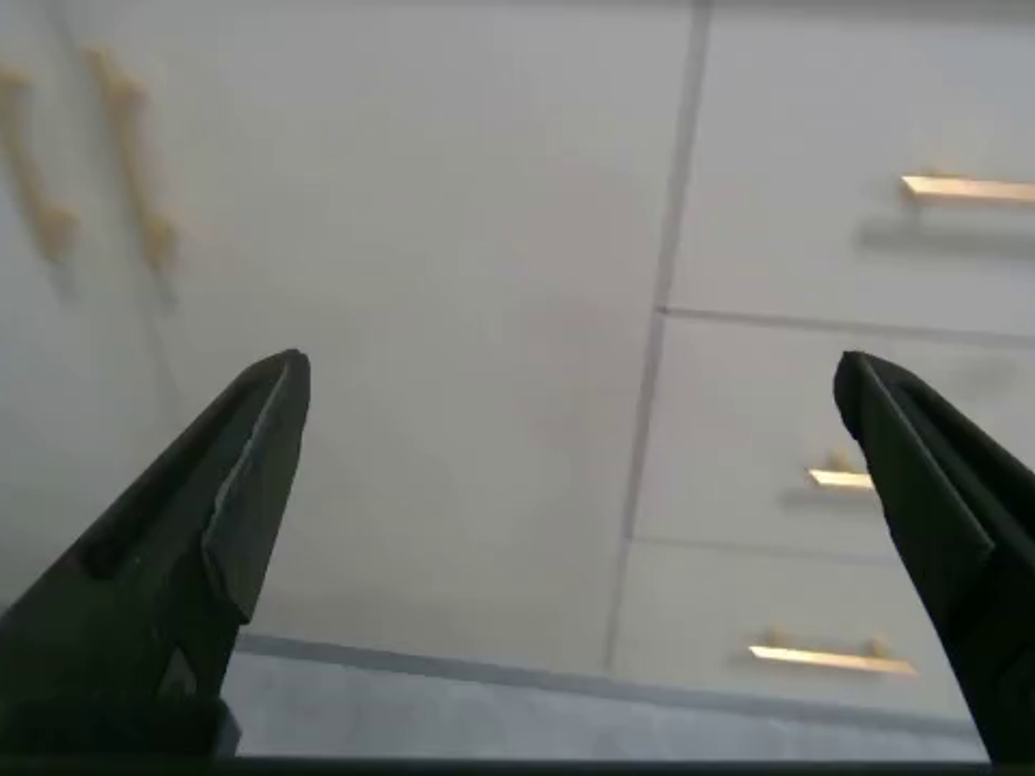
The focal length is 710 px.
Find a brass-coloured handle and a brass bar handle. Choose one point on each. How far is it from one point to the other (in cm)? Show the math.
Brass-coloured handle: pixel (123, 95), depth ≈ 48.1 cm
Brass bar handle: pixel (3, 85), depth ≈ 47.9 cm
Gap across the image ≈ 8.2 cm
Depth gap = 48.1 − 47.9 = 0.2 cm
Distance = √(gap across the image² + depth gap²) = √(8.2² + 0.2²) = 8.2 cm
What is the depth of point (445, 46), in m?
0.45
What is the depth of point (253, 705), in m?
0.81
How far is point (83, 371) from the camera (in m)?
0.62
